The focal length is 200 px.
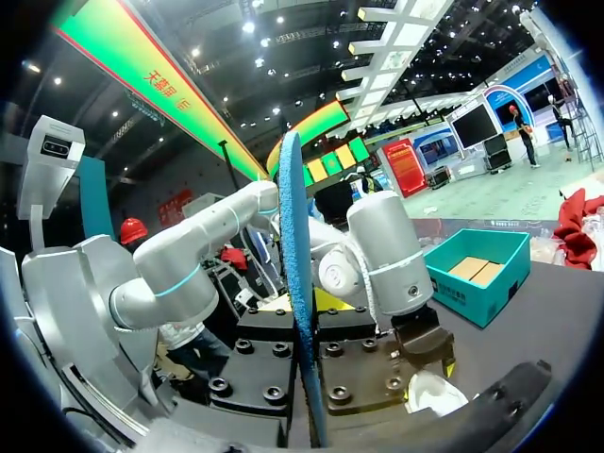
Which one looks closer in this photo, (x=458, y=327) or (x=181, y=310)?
(x=181, y=310)

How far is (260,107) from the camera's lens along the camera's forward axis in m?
6.454

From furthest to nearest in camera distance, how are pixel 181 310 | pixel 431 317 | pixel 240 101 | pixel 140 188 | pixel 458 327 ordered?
pixel 140 188 > pixel 240 101 > pixel 458 327 > pixel 181 310 > pixel 431 317

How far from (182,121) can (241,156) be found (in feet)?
10.109

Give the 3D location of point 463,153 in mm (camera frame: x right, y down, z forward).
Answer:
(5905, -2384, 5389)

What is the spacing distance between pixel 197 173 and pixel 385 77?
8378mm

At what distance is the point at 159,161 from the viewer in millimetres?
6239

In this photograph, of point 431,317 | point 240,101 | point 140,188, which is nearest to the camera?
point 431,317

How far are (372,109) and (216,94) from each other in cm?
639.0

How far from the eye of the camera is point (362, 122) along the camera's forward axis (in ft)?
26.929

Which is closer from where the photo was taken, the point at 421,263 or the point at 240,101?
the point at 421,263

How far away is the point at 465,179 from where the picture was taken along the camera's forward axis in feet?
16.409

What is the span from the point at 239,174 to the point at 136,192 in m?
4.867

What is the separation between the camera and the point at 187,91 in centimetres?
373.5

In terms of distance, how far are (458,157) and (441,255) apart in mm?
7987

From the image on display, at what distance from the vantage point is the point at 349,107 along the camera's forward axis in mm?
7435

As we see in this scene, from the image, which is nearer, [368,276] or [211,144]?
[368,276]

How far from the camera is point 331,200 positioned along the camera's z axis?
22.812ft

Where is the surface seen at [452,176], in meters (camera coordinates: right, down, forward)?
(5.381, -1.516, 5.713)

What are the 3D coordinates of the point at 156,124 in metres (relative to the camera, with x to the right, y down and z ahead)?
(-4.700, -2.969, 4.538)

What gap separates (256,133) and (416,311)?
28.604 ft

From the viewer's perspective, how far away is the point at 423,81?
6.273 m

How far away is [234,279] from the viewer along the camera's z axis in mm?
2097
